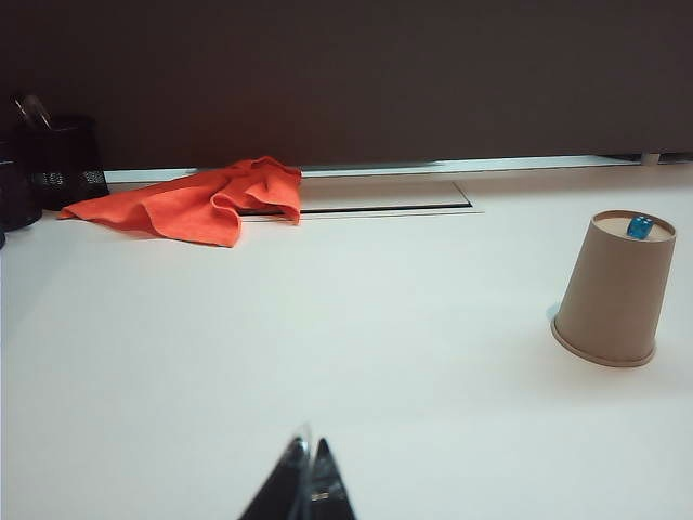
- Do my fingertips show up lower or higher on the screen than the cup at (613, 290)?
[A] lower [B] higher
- [A] lower
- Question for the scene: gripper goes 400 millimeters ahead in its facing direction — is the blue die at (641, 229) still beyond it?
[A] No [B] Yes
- [A] No
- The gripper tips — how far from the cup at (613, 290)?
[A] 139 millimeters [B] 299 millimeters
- [B] 299 millimeters
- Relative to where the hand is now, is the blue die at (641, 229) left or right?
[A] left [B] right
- [B] right
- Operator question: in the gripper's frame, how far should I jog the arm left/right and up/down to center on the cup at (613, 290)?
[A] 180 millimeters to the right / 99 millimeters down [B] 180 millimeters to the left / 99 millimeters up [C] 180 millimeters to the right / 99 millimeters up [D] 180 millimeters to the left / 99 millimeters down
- [A] 180 millimeters to the right / 99 millimeters down
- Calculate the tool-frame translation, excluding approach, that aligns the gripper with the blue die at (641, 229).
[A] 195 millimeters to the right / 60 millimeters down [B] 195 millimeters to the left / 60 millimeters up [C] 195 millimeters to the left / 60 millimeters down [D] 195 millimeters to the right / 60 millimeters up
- [A] 195 millimeters to the right / 60 millimeters down
